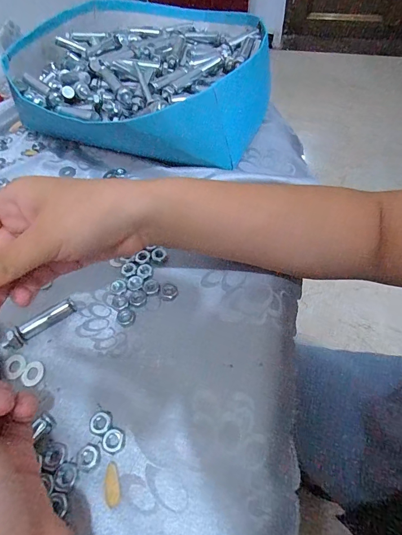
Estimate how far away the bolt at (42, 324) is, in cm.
25.8
